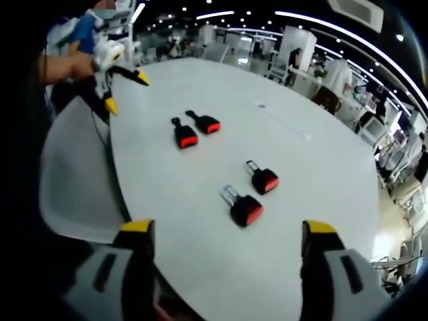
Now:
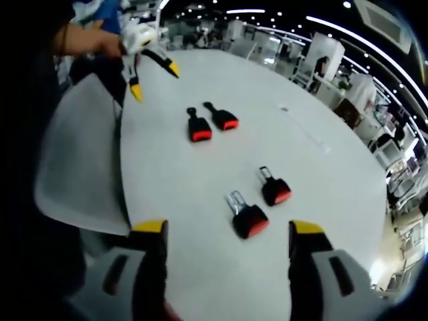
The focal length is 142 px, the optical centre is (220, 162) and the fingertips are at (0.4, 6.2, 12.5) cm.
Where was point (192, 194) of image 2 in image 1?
[188, 194]
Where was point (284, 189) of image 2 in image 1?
[272, 177]
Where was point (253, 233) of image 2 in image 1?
[251, 221]
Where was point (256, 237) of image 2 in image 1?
[254, 224]
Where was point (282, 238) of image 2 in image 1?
[279, 221]
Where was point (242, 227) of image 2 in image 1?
[239, 217]
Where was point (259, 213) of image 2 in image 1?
[252, 202]
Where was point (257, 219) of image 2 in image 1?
[252, 208]
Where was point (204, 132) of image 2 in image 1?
[190, 138]
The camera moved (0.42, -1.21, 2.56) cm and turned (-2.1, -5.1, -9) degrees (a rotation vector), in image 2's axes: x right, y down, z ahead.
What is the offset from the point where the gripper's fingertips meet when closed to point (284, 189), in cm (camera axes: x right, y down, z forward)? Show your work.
Same point in image 1: (272, 177)
Lens distortion: small
With the camera's turn undone = (272, 177) rotated by (2.1, 5.1, 9) degrees = (284, 181)
Disparity in y = 181 - 189 = -8 px, too small to triangulate
Estimated depth ≈ 25.2 cm
Right of the camera ≈ 12.5 cm
Down from the camera ≈ 5.3 cm
From the fingertips = (right, down, depth) - fingertips = (12.5, 5.3, 25.2) - (0.4, 6.2, 12.5) = (12.1, -0.9, 12.7) cm
If I closed now, would that point be between the fingertips? no
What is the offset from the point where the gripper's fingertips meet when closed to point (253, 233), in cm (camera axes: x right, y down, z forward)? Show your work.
Same point in image 1: (251, 221)
Lens distortion: too large to triangulate
Estimated depth ≈ 20.6 cm
Right of the camera ≈ 5.5 cm
Down from the camera ≈ 11.7 cm
From the fingertips = (right, down, depth) - fingertips = (5.5, 11.7, 20.6) - (0.4, 6.2, 12.5) = (5.1, 5.5, 8.1) cm
If I closed now, would that point be between the fingertips? no
